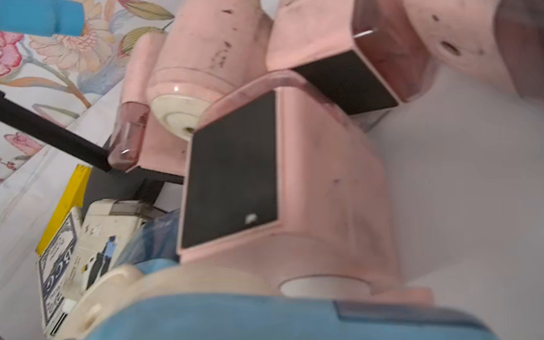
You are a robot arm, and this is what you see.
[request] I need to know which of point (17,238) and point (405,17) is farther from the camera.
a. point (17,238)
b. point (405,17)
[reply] a
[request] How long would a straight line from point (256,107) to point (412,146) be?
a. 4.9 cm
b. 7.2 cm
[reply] b
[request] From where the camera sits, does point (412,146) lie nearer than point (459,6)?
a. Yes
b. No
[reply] b
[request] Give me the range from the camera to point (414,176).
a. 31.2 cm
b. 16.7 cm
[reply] b
